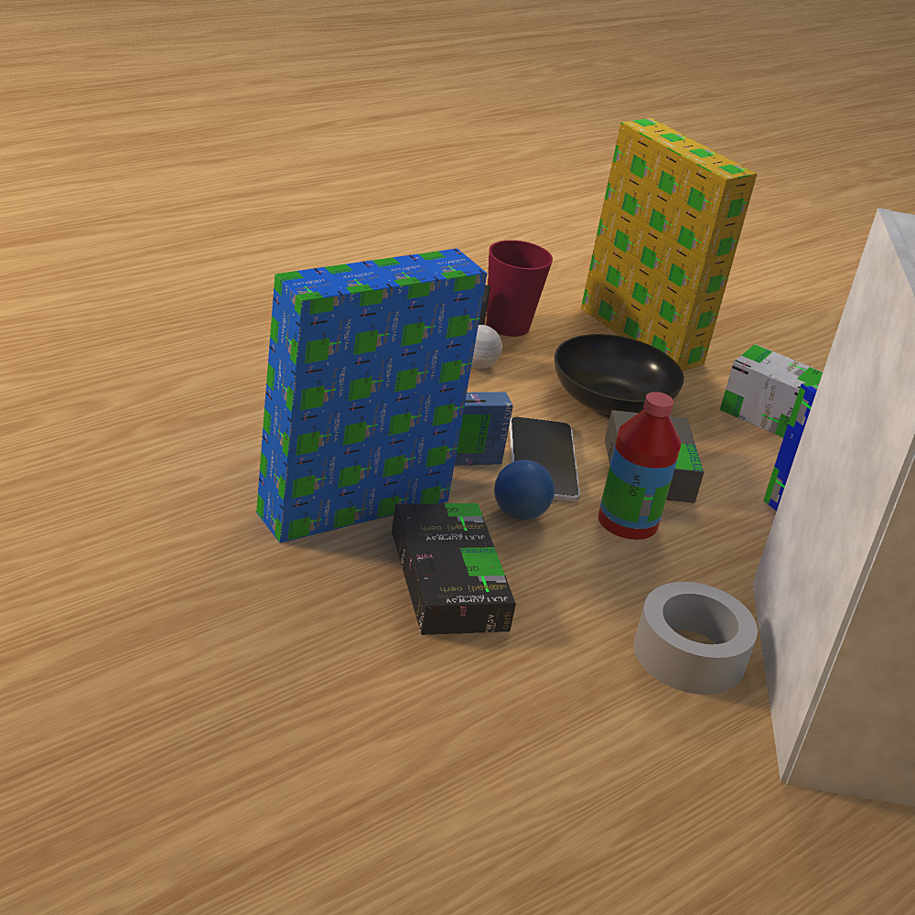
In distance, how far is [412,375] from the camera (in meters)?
1.428

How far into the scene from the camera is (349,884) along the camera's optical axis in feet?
3.643

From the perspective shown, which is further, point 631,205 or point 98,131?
point 98,131

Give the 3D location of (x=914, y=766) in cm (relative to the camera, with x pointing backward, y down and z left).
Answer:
(-124.6, 27.5, -40.7)

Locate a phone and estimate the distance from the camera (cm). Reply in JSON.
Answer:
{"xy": [547, 452], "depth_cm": 166.2}

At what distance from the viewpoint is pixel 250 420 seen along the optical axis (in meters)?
1.643

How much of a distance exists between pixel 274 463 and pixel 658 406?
0.407 m

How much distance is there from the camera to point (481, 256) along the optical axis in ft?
6.895

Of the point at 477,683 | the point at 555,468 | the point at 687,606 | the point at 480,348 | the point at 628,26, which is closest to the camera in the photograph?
the point at 477,683

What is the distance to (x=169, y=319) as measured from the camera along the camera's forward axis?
1811 millimetres

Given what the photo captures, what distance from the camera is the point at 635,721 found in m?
1.312

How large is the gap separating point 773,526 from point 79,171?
124.9 centimetres

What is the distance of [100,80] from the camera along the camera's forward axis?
8.120 feet

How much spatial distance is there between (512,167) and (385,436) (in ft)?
3.557

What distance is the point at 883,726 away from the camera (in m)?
1.224

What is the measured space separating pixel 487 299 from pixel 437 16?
1466 millimetres

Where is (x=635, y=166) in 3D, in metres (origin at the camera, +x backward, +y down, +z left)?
(-1.849, -0.385, -0.235)

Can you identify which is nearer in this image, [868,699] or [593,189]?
[868,699]
